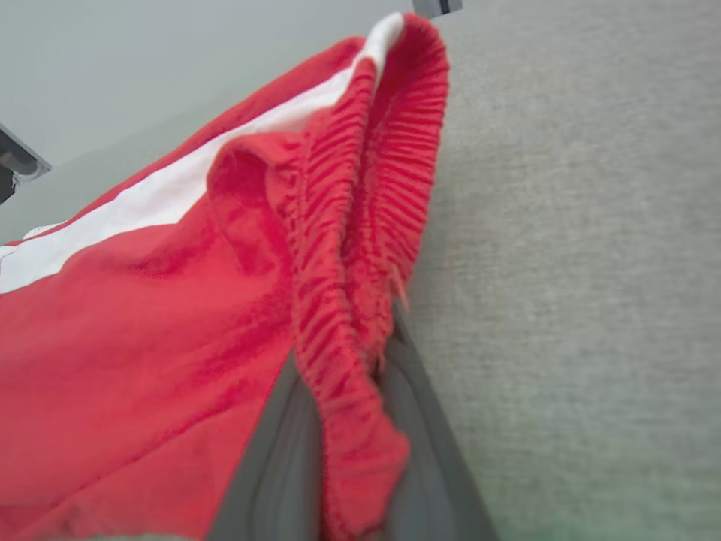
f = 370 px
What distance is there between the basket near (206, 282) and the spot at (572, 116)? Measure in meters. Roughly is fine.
I don't see any basket in this image.

